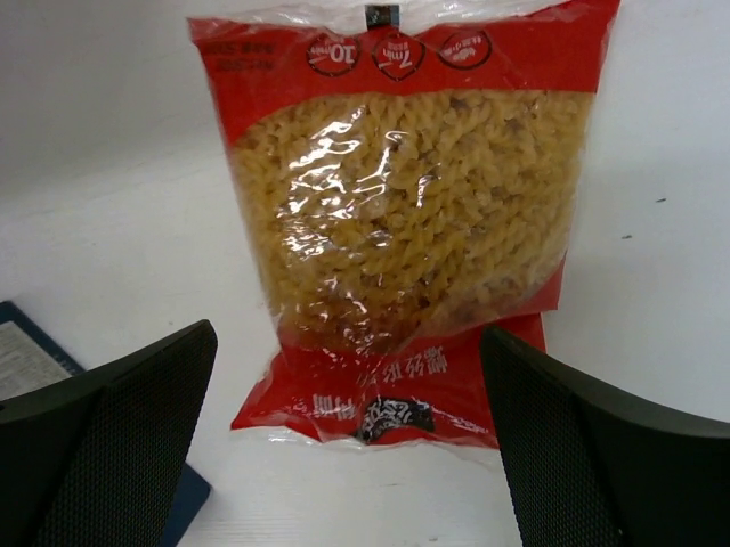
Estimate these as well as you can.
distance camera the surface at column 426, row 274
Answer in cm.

Close to 18.9 centimeters.

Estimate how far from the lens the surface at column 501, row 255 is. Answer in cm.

It's about 18.6 centimeters away.

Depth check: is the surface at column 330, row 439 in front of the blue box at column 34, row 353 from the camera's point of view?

yes

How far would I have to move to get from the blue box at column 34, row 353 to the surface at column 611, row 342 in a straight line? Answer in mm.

approx 354 millimeters

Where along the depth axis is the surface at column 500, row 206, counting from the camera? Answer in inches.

That's 7.0 inches.

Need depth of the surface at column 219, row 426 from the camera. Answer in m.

Estimated at 0.309 meters.

